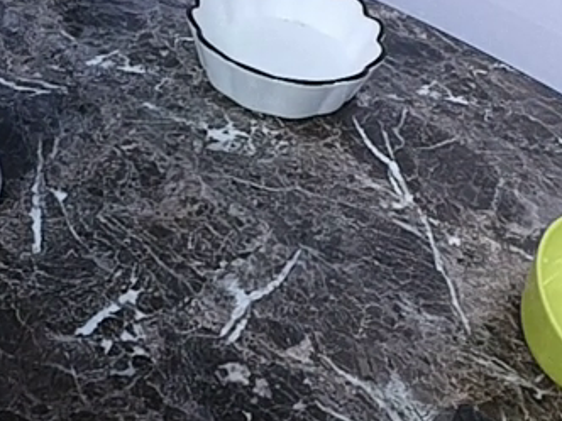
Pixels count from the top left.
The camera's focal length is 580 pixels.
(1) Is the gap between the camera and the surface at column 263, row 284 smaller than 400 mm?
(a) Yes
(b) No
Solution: (a) Yes
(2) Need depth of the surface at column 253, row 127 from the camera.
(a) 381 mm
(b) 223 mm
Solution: (a) 381 mm
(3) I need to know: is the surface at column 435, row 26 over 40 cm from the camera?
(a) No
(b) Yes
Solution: (b) Yes
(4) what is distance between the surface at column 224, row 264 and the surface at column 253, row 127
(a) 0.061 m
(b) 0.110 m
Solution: (b) 0.110 m
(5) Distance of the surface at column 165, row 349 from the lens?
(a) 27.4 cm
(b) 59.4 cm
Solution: (a) 27.4 cm
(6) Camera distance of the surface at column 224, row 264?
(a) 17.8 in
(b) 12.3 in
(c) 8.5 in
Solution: (b) 12.3 in
